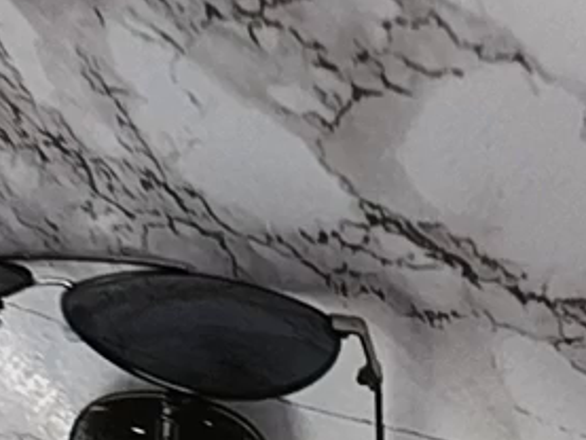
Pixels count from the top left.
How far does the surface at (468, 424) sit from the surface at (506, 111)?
About 3.0 in, straight-line.
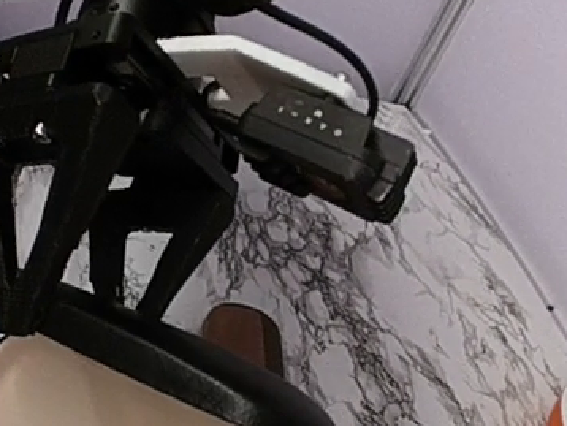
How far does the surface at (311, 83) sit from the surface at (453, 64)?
About 29.6 in, straight-line.
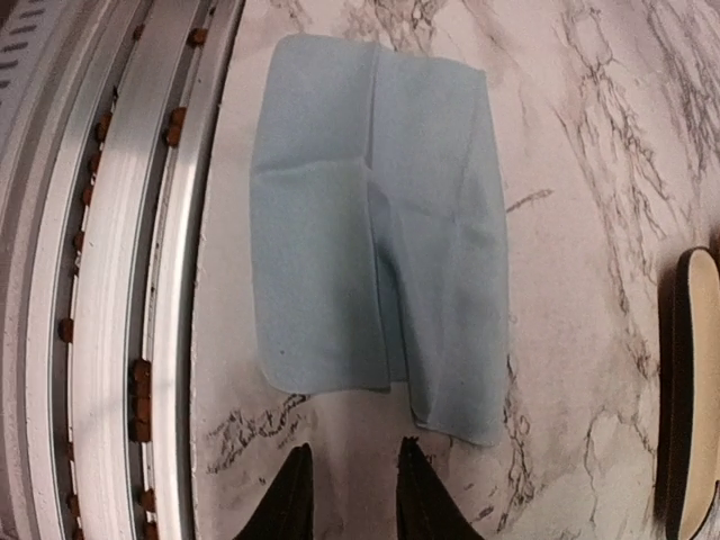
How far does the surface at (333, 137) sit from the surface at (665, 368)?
About 7.6 in, straight-line.
